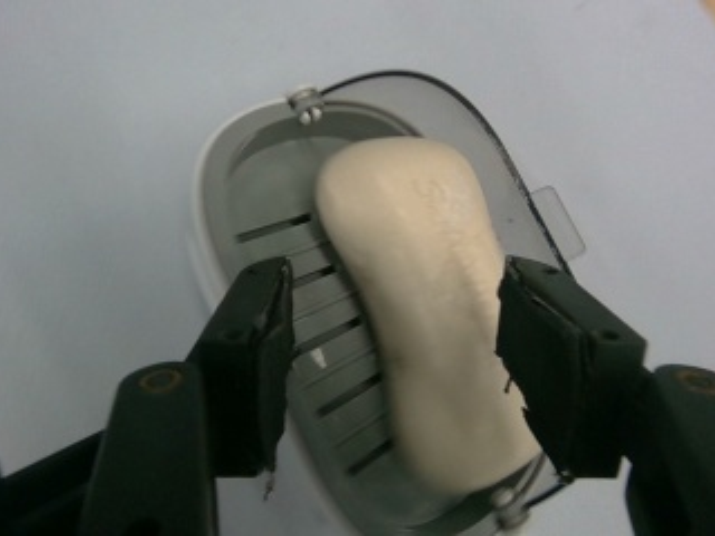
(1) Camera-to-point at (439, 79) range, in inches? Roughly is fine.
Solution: 8 inches
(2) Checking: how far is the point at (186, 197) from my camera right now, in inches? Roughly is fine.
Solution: 7 inches
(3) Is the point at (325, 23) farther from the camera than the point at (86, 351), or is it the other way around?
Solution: The point at (325, 23)
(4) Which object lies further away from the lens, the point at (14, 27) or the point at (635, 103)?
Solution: The point at (635, 103)
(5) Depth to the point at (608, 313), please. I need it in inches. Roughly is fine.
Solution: 3 inches
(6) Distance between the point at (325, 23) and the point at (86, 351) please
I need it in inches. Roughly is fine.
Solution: 6 inches
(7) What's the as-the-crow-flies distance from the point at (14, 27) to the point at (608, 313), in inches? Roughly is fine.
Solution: 8 inches
